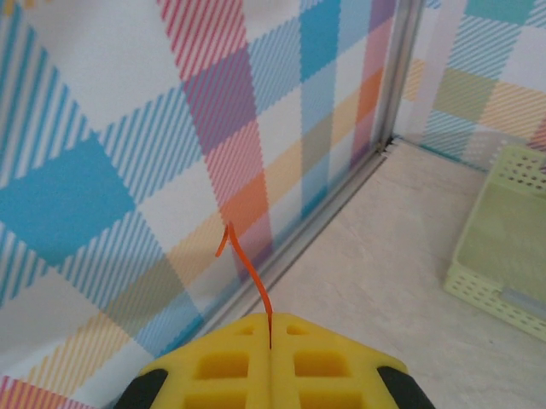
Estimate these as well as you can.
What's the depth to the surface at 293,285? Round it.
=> Around 53 cm.
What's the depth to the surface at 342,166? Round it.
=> Around 70 cm.
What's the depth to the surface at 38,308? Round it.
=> Around 29 cm.
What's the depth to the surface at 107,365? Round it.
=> Around 40 cm.
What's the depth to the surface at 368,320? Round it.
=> Around 48 cm.
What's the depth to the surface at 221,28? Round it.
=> Around 30 cm.
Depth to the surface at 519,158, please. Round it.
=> Maybe 57 cm.
